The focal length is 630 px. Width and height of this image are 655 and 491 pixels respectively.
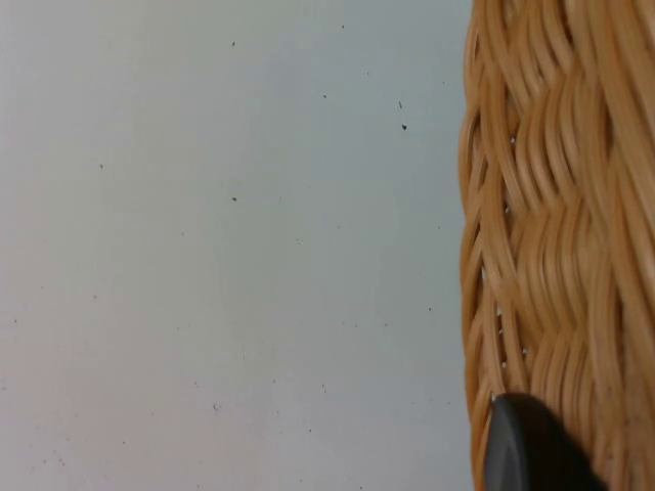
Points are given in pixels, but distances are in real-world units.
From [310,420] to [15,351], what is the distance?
0.385 feet

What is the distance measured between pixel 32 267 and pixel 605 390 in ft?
0.656

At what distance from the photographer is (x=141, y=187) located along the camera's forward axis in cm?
24.8

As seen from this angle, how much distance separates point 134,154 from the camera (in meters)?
0.248

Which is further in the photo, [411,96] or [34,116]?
[411,96]

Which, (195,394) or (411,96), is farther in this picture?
(411,96)

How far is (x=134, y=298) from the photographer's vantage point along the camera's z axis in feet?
0.791

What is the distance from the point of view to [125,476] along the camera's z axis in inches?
9.11

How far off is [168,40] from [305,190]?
84 mm

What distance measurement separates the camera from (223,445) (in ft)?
0.820

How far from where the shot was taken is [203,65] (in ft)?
0.875

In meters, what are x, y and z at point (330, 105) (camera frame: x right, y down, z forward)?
(-0.001, -0.070, 0.291)

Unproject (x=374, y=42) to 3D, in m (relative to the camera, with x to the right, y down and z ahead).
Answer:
(0.021, -0.104, 0.307)

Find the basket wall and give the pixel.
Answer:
(553, 224)

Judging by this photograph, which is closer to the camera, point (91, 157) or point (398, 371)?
point (91, 157)

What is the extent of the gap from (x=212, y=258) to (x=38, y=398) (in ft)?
0.266

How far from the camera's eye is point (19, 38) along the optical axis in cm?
23.4

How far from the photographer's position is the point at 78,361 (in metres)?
0.229
